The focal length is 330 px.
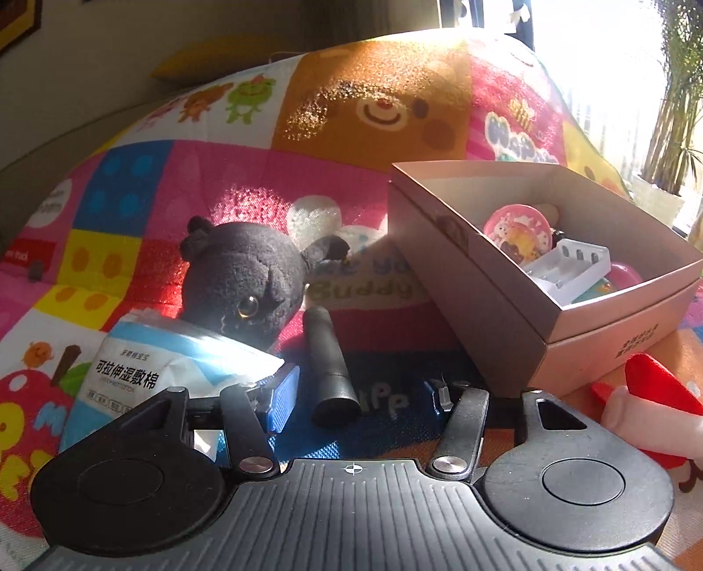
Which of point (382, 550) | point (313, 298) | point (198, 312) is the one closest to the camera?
point (382, 550)

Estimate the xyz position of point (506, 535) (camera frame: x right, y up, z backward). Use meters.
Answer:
(0.026, -0.041, -0.039)

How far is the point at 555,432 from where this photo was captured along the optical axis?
65 millimetres

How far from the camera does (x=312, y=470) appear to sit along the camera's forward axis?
0.198 feet

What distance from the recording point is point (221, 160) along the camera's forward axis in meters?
0.262

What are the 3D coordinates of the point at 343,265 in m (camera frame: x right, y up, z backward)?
(-0.008, 0.020, -0.260)

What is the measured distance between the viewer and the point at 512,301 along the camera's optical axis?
128mm

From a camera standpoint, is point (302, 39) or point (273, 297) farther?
point (302, 39)

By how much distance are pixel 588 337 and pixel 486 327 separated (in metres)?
0.052

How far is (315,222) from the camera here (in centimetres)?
27.8

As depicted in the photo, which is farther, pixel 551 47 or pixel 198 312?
pixel 551 47

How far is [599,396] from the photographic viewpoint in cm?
13.9

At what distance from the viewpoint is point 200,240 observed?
15.9 centimetres

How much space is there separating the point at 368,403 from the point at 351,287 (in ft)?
0.322

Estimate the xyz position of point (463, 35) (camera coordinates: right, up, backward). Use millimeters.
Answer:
(150, 347, -329)

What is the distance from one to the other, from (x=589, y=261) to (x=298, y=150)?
25.4 cm

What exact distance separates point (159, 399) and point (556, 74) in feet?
9.047

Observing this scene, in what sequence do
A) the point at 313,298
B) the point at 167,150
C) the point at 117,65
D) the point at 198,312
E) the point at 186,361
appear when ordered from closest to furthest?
the point at 186,361 → the point at 198,312 → the point at 313,298 → the point at 167,150 → the point at 117,65

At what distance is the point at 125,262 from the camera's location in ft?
0.773

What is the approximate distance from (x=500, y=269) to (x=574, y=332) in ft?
0.142

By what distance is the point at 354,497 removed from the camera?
52 mm

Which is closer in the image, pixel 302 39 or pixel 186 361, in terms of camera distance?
pixel 186 361

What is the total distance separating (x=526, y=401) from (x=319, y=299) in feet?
0.532
